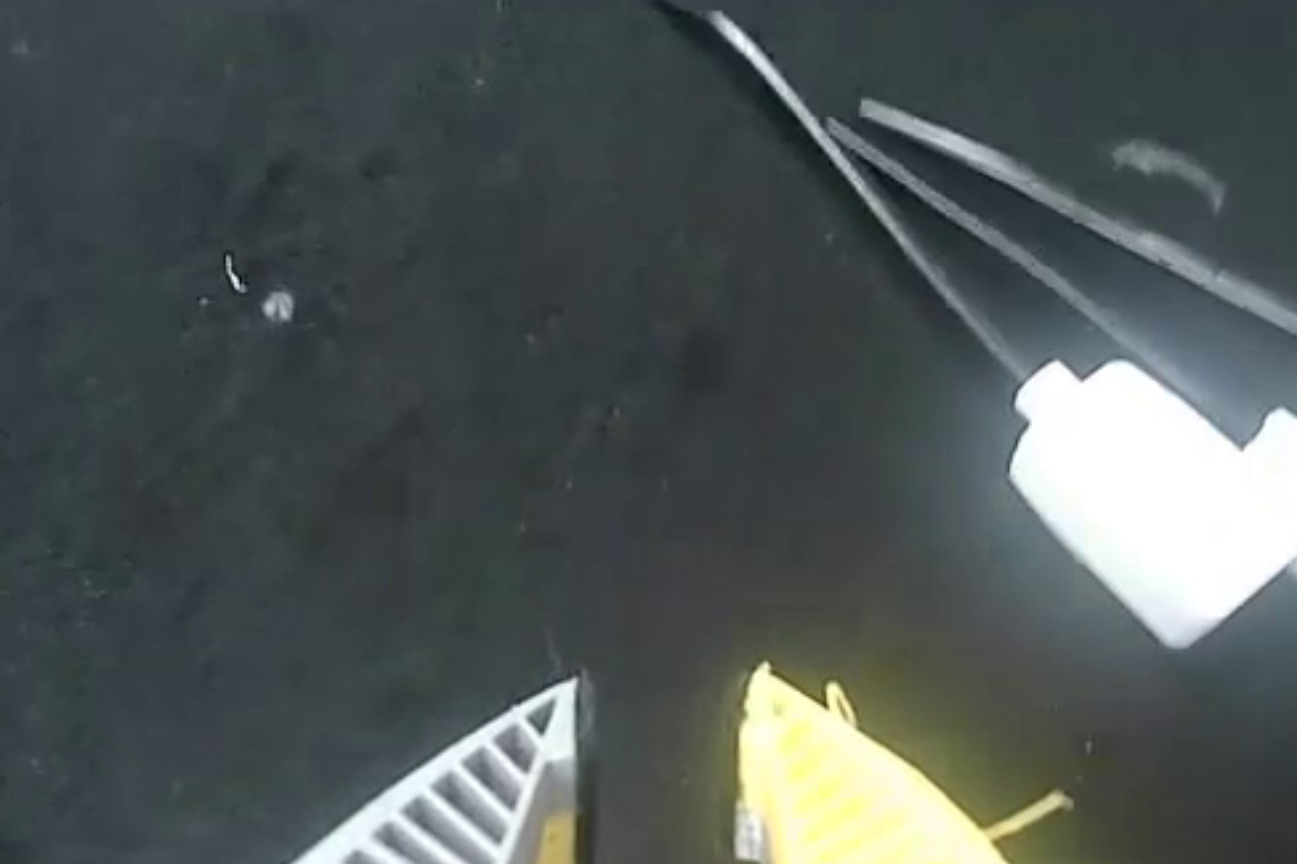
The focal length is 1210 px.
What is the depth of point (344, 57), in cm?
25.7
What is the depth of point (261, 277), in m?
0.238
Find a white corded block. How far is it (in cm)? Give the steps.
Position in the image: (1149, 495)
Opposite edges: (1033, 378), (1251, 596)
Apparent size = √((1251 - 1033)² + (596 - 378)²) = 308 px
Real size ≈ 5.4 cm
Depth = focal length × real size / apparent size = 1210 × 5.4 / 308 = 21.2 cm
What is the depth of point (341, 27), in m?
0.259
